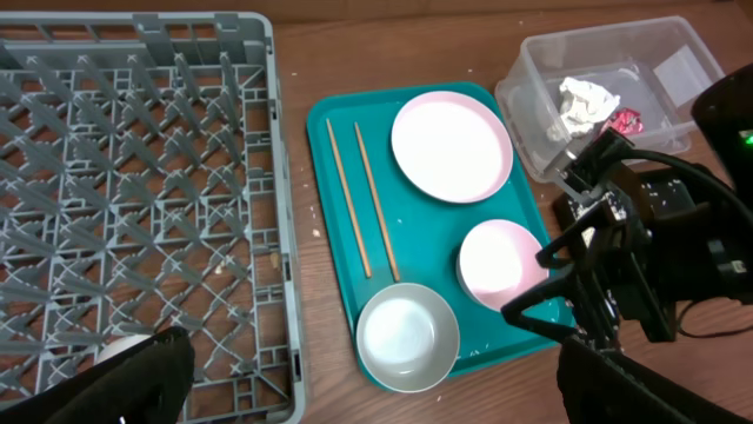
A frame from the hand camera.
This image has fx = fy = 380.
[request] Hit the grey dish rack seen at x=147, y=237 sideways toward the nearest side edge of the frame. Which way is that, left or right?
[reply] left
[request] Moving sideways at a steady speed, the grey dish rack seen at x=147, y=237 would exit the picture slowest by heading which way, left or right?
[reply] right
